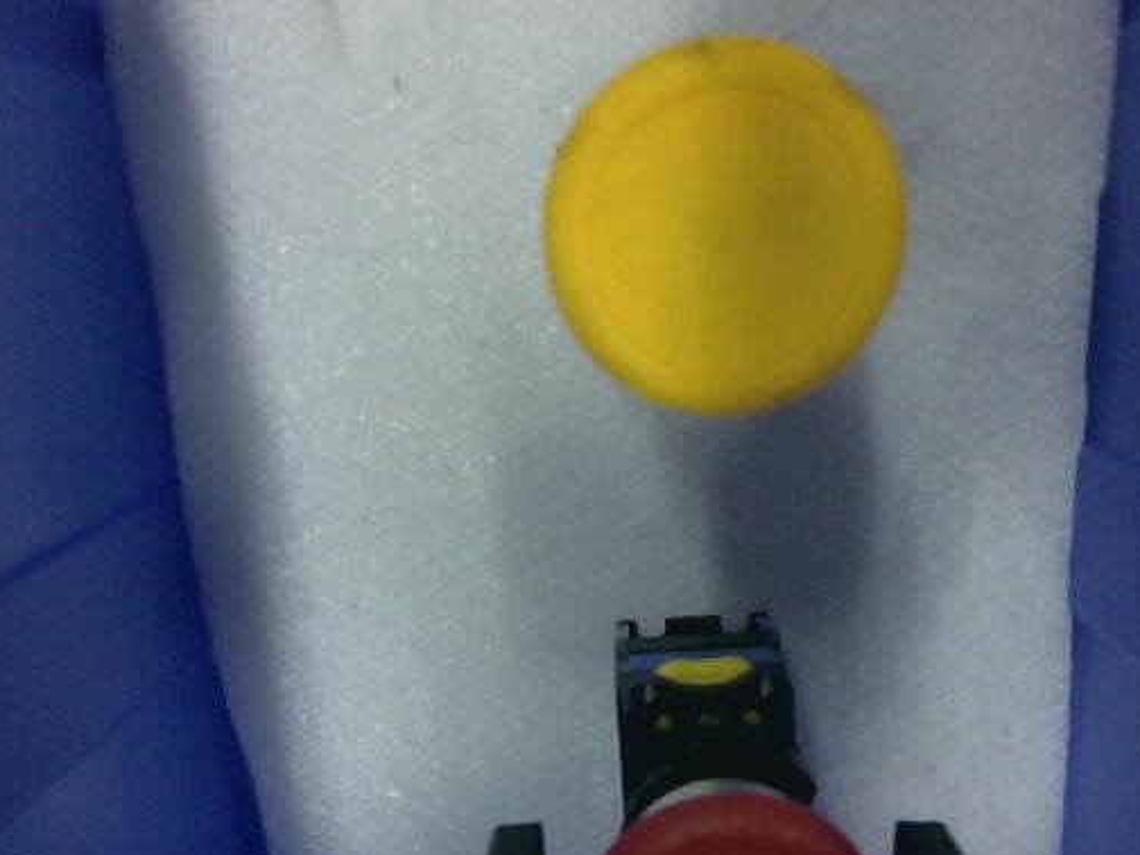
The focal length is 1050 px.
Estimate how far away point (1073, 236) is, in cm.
18.8
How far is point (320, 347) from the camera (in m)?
0.194
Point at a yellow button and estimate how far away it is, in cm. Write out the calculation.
Location: (727, 225)
Endpoints: (594, 356), (856, 94)
Span in pixels = √((856 − 594)² + (356 − 94)²) = 371 px
Real span ≈ 3.9 cm
Distance from the camera = focal length × real span / span in pixels = 1050 × 3.9 / 371 = 11.0 cm
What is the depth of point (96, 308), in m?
0.178
